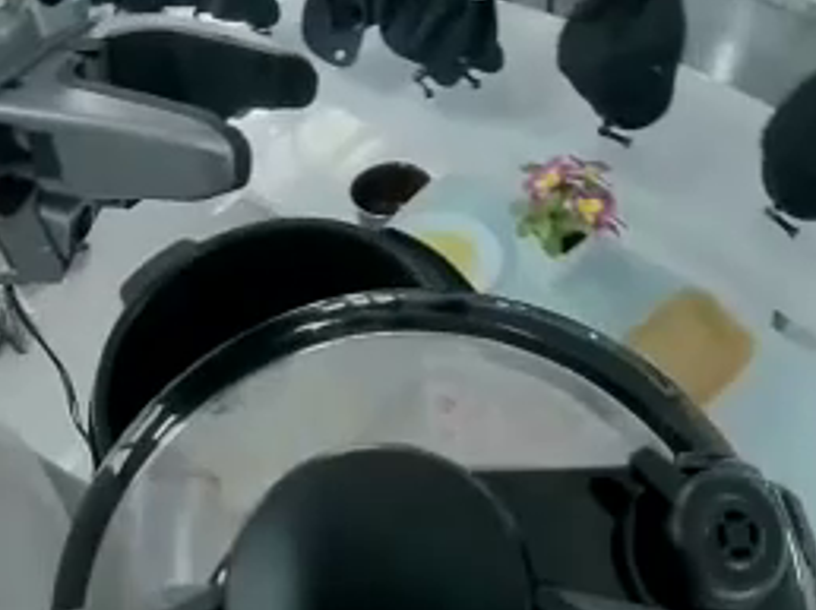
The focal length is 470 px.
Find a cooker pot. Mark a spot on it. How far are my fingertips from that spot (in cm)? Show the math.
Where the fingertips would meet: at (363, 584), depth ~ 10.7 cm
Cooker pot: at (213, 289), depth ~ 32.8 cm
Forward = object depth - fingertip depth = 32.8 - 10.7 = 22.1 cm
Right of the fingertips ~ -12.3 cm
Down from the fingertips ~ -10.5 cm
Straight-line distance = sqrt(forward**2 + right**2 + down**2) = sqrt(22.1**2 + (-12.3)**2 + (-10.5)**2) = 27.4 cm
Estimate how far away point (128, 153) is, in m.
0.133
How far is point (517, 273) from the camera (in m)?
0.561
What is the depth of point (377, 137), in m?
0.747
